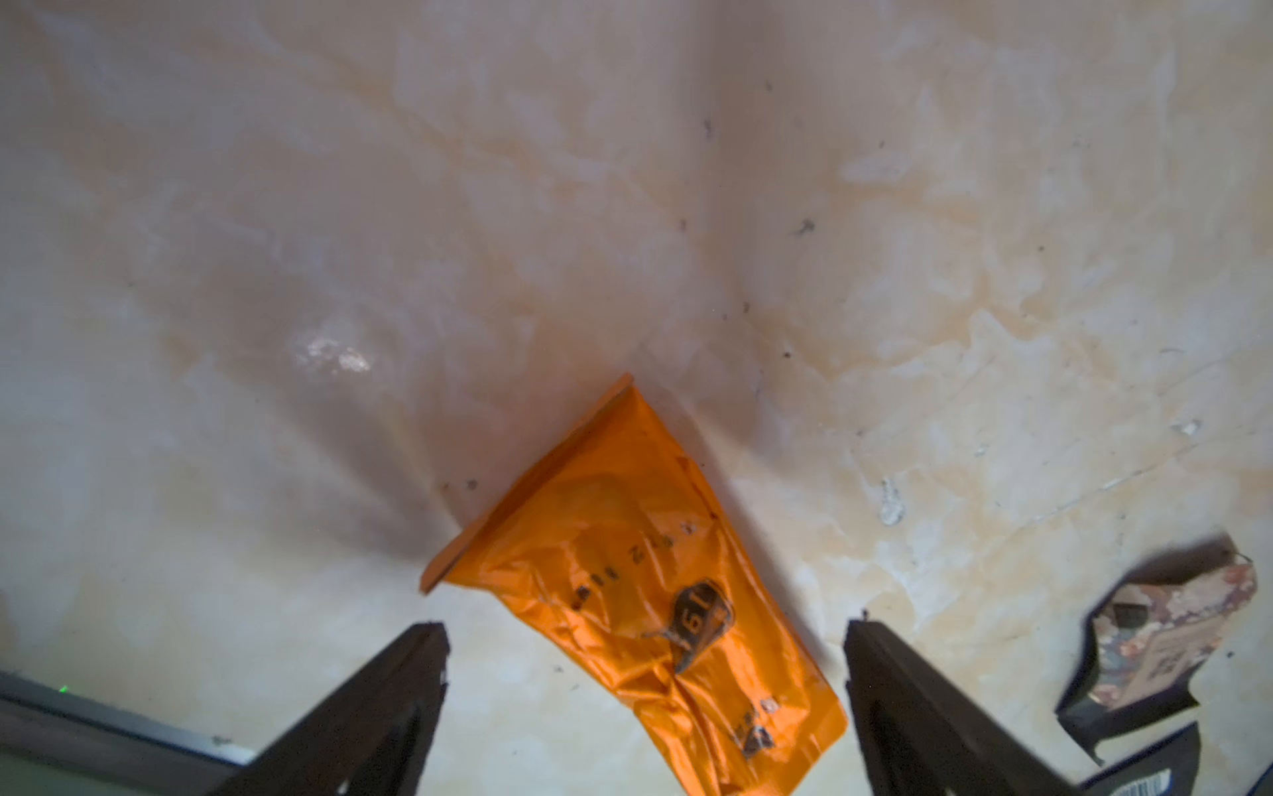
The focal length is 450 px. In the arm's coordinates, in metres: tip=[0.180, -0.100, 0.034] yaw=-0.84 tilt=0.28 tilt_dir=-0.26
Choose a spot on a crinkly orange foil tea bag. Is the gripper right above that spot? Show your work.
Crinkly orange foil tea bag: pixel (640, 605)
Where the gripper would land: (632, 609)
Offset right in the picture ≈ 0.002 m
Offset up in the picture ≈ 0.001 m
Picture right, in the arm's axes = (cos(yaw), sin(yaw)) = (cos(-0.84), sin(-0.84)) = (0.667, -0.745)
Picture up, in the arm's axes = (-sin(yaw), cos(yaw)) = (0.745, 0.667)
Move = offset right * picture right + offset up * picture up = 0.002 * (0.667, -0.745) + 0.001 * (0.745, 0.667) = (0.002, -0.001) m
Target = tip + move = (0.180, -0.100) + (0.002, -0.001) = (0.182, -0.101) m
Length of the move = sqrt(0.002^2 + (-0.001)^2) = 0.002 m
Lined up (within 0.02 m)? 0.002 < 0.02, so yes
